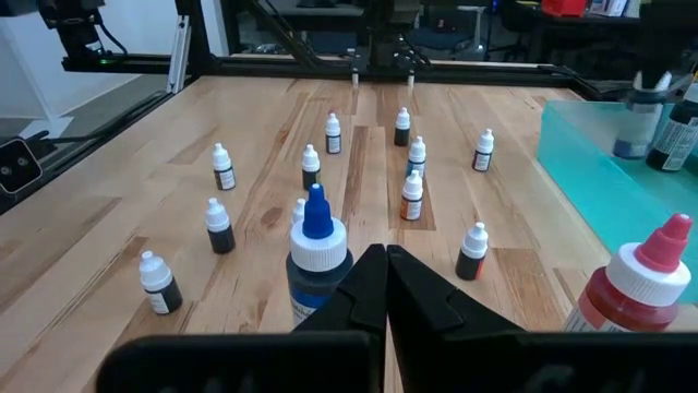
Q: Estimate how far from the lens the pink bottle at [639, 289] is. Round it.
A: 0.15 m.
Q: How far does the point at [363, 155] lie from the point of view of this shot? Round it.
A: 0.44 m.
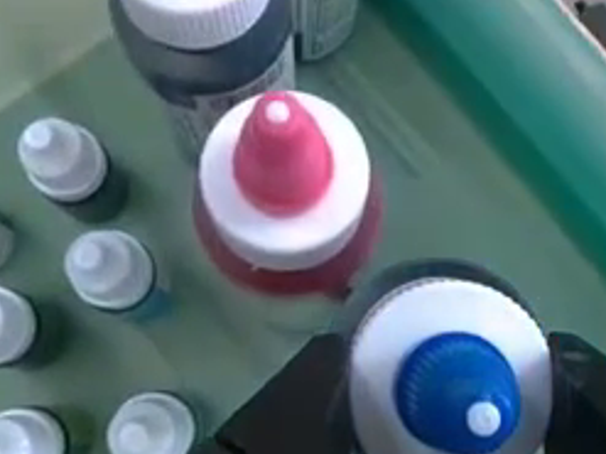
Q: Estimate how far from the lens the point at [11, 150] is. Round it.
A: 0.23 m.
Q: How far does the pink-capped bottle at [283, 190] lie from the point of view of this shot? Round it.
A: 0.12 m.
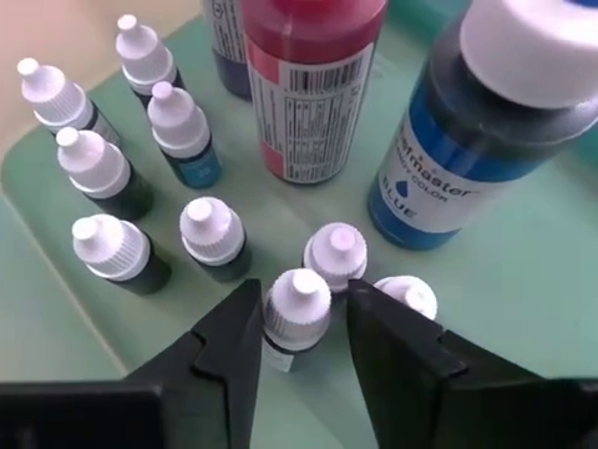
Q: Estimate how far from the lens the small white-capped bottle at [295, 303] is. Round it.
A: 0.10 m.
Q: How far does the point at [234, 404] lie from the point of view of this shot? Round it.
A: 0.06 m.
